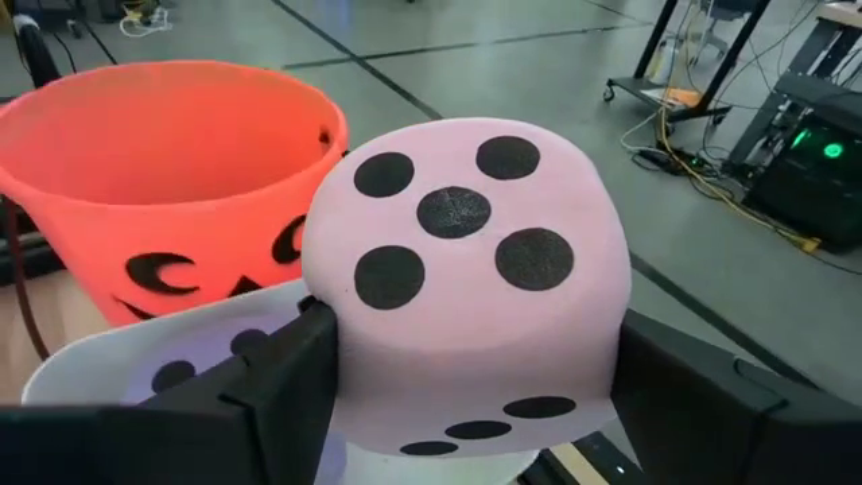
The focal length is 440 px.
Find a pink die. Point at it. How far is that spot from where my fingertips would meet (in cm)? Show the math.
Where the fingertips would meet: pixel (475, 319), depth ≈ 10.9 cm
Pink die: pixel (463, 275), depth ≈ 9.4 cm
Forward = object depth − fingertip depth = 9.4 − 10.9 = -1.5 cm
Right of the fingertips ≈ -0.4 cm
Down from the fingertips ≈ -1.2 cm
Distance = √(forward² + right² + down²) = √((-1.5)² + (-0.4)² + (-1.2)²) = 2.0 cm
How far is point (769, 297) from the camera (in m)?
1.665
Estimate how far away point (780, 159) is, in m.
2.060
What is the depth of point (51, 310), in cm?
29.7
